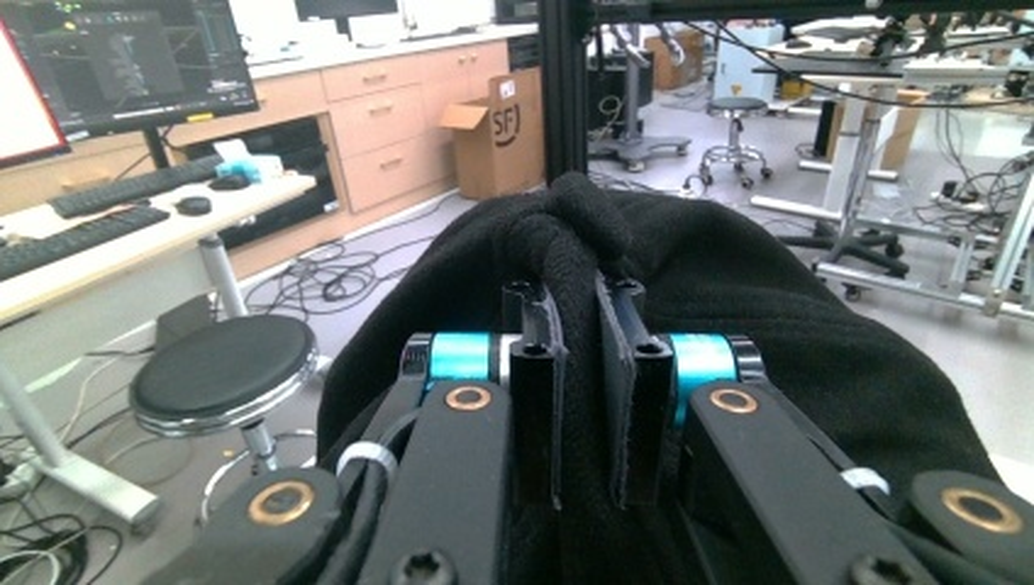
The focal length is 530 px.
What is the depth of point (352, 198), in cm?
263.6
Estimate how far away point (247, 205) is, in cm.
124.1
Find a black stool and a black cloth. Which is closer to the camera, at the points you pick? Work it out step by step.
Black stool: at (210, 383), depth ≈ 90.0 cm
Black cloth: at (845, 359), depth ≈ 14.1 cm
Depths: 14.1 < 90.0
Answer: black cloth
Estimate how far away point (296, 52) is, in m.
2.47
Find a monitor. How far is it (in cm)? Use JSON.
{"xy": [137, 67], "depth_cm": 129.7}
